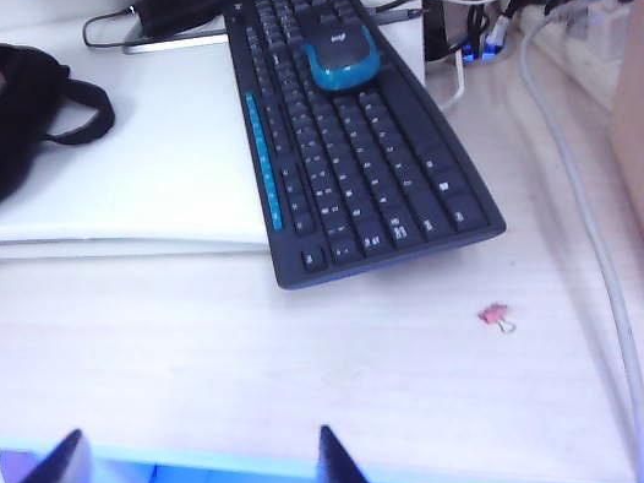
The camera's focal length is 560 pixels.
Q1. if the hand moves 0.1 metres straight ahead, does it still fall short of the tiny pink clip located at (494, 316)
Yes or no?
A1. yes

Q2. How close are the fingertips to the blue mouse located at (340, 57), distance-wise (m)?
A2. 0.395 metres

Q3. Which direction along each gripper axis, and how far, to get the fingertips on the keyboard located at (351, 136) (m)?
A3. 0.072 metres right / 0.085 metres down / 0.331 metres forward

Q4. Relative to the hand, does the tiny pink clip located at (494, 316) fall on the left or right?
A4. right

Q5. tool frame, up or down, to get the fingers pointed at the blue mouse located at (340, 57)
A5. down

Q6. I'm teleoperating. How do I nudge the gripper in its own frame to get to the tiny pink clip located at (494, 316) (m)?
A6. 0.160 metres right / 0.167 metres down / 0.224 metres forward

